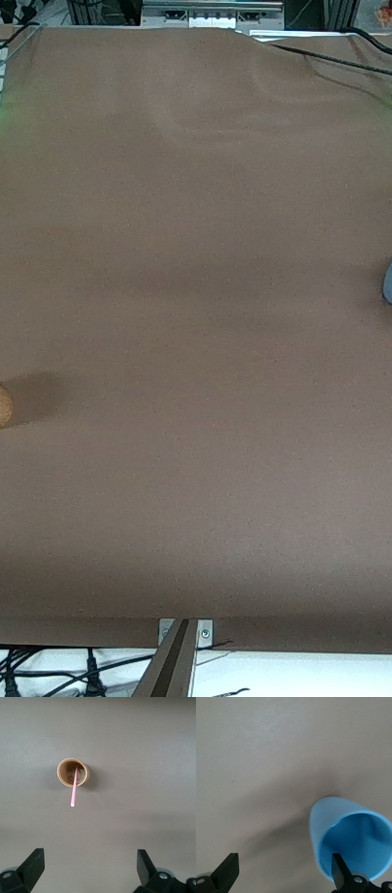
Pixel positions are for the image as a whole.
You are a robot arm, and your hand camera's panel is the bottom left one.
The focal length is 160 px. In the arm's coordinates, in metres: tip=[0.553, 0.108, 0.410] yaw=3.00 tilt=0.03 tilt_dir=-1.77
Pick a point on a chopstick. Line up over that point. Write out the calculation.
Chopstick: at (74, 788)
Spot straight below the gripper: (98, 802)
Gap right in the picture: about -0.056 m
Gap up in the picture: about 0.058 m
Picture right, in the arm's axes = (cos(yaw), sin(yaw)) = (cos(3.00), sin(3.00)) = (-0.990, 0.141)
Picture up, in the arm's axes = (-sin(yaw), cos(yaw)) = (-0.141, -0.990)
Move = gap right * picture right + gap up * picture up = -0.056 * (-0.990, 0.141) + 0.058 * (-0.141, -0.990) = (0.047, -0.065) m
Target = tip + move = (0.553, 0.108) + (0.047, -0.065) = (0.600, 0.043) m
Distance to move = sqrt(0.047^2 + (-0.065)^2) = 0.080 m
Lined up before the move (within 0.02 m)? 0.080 >= 0.02, so no
